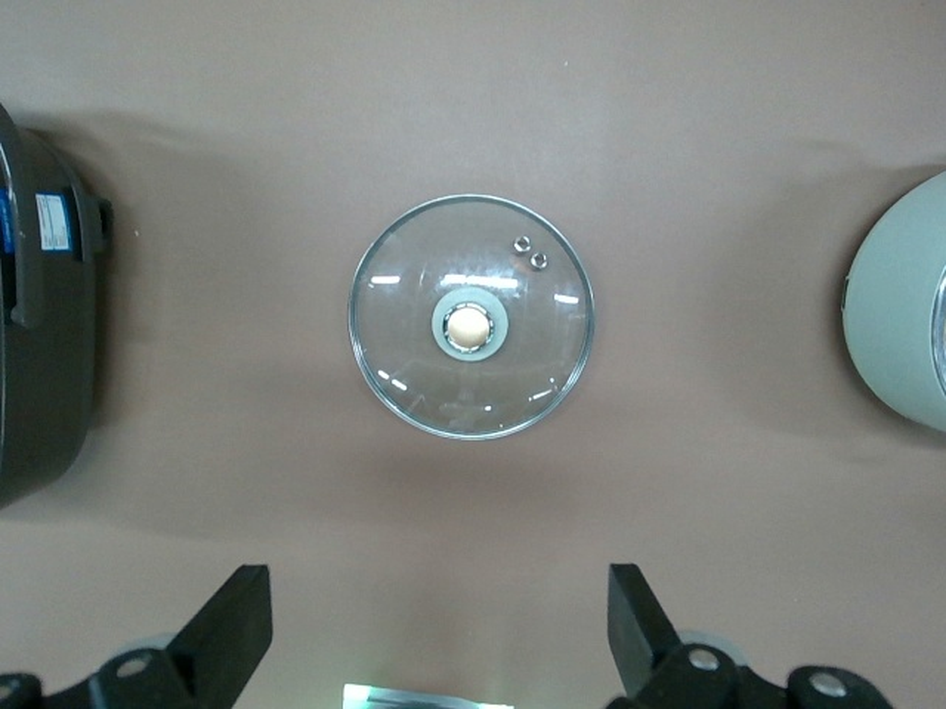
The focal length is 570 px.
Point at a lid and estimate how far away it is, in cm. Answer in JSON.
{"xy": [470, 309], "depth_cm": 52.3}
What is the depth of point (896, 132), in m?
0.520
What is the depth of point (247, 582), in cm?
13.8
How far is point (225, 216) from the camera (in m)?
0.548
